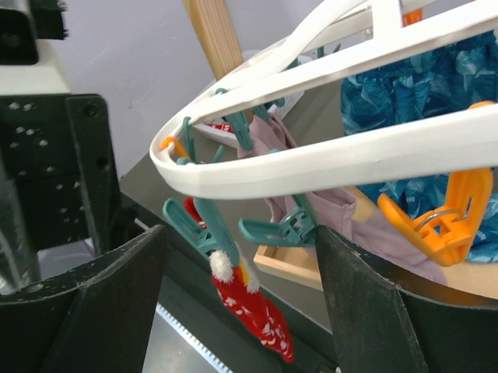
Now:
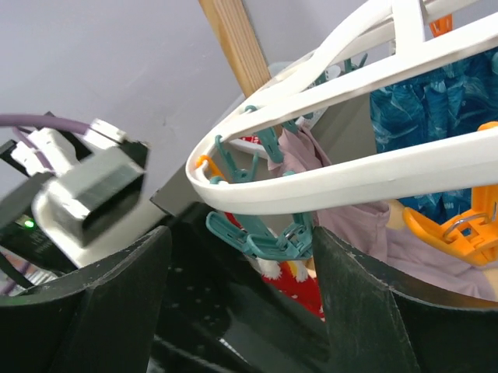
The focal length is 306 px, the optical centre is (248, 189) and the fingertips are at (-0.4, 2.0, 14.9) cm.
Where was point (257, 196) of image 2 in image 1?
[228, 178]
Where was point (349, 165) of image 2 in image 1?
[332, 145]
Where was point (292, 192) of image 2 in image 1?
[270, 173]
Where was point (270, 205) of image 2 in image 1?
[242, 188]
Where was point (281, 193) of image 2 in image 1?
[257, 174]
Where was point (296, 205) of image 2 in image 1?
[272, 188]
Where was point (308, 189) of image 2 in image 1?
[288, 170]
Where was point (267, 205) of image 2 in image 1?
[239, 188]
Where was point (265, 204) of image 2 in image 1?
[237, 187]
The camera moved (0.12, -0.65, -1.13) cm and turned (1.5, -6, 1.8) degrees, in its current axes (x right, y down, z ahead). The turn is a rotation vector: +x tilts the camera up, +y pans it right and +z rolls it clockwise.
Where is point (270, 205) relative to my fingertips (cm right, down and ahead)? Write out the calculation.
Same point in image 1: (242, 188)
Lens distortion: small
With the camera's turn undone = (242, 188) rotated by (-1.5, 6, -1.8) degrees = (274, 196)
Shift in y = 196 - 205 = -9 px, too small to triangulate
Depth by eye ~ 17.4 cm
Right of the camera = (x - centre x) * depth / focal length = (270 - 248) * 17.4 / 306 = 1.3 cm
Down from the camera = (y - centre y) * depth / focal length = (205 - 189) * 17.4 / 306 = 0.9 cm
From the fingertips = (right, down, depth) - fingertips = (1.3, 0.9, 17.4) - (-0.4, 2.0, 14.9) = (1.7, -1.1, 2.5) cm
Between the fingers? no
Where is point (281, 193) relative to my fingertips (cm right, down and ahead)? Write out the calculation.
Same point in image 1: (257, 174)
Lens distortion: small
With the camera's turn undone = (257, 174) rotated by (-1.5, 6, -1.8) degrees = (289, 181)
Shift in y = 181 - 193 = -12 px
Pixels from centre = 181 - 189 = -8 px
Depth = (focal length * move down - pixels from centre * move ahead) / shift = (306 * (-0.65) - (-8) * (-1.13)) / (-12) = (-198.9 - 9.04) / (-12) = -207.94 / (-12) = 17.3 cm
Right of the camera = (x - centre x) * depth / focal length = (281 - 248) * 17.3 / 306 = 1.9 cm
Down from the camera = (y - centre y) * depth / focal length = (193 - 189) * 17.3 / 306 = 0.2 cm
From the fingertips = (right, down, depth) - fingertips = (1.9, 0.2, 17.3) - (-0.4, 2.0, 14.9) = (2.3, -1.8, 2.4) cm
Between the fingers? no
